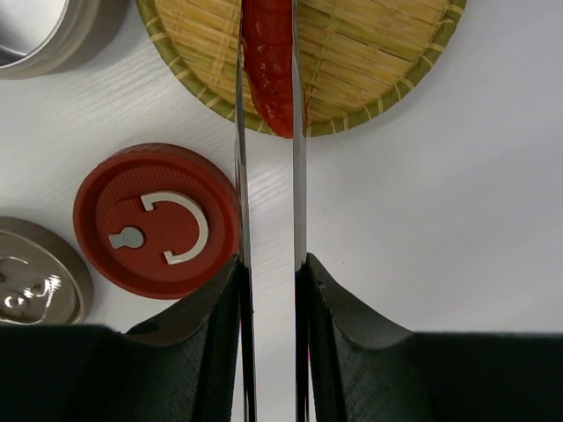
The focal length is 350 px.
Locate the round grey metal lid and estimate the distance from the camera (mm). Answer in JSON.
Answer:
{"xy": [31, 286], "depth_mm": 270}

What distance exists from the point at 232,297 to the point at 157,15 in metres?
0.16

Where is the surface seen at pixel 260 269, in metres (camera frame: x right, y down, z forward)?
(-0.016, 0.044, 0.274)

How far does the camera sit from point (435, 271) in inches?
10.90

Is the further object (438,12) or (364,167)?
(364,167)

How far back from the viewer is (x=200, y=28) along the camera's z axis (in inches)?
7.53

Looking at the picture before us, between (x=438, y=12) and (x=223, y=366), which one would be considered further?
(x=438, y=12)

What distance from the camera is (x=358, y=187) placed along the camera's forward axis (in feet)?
0.81

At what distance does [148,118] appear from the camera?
224mm

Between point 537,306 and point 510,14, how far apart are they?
234 mm

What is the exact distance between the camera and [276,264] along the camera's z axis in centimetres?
27.2

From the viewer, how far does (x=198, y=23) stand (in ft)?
0.62

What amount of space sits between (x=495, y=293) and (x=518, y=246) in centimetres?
4.5

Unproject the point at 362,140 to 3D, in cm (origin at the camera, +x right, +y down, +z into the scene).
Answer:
(5.5, -5.0, 23.2)

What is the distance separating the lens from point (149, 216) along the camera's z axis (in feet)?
0.78

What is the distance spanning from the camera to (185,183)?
232mm

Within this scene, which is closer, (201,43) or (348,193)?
(201,43)

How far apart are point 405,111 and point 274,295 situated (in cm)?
17.2
